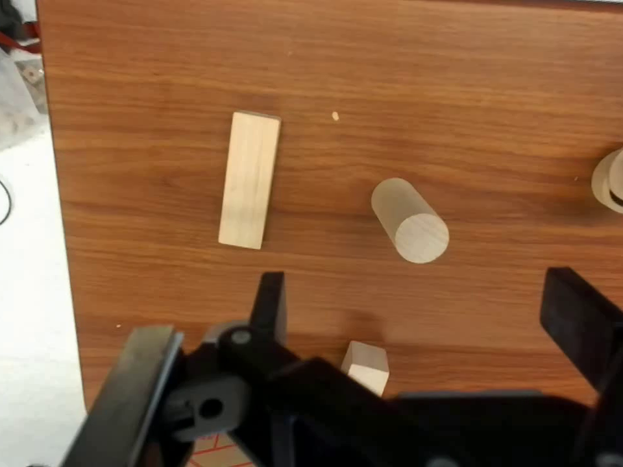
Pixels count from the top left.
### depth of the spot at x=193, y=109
Roughly 31.8 centimetres.

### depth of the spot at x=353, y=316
Roughly 36.2 centimetres.

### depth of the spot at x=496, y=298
Roughly 34.8 centimetres.

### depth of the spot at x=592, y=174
Roughly 31.1 centimetres.

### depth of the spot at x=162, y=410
Roughly 9.4 centimetres.

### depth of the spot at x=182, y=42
Roughly 30.4 centimetres.

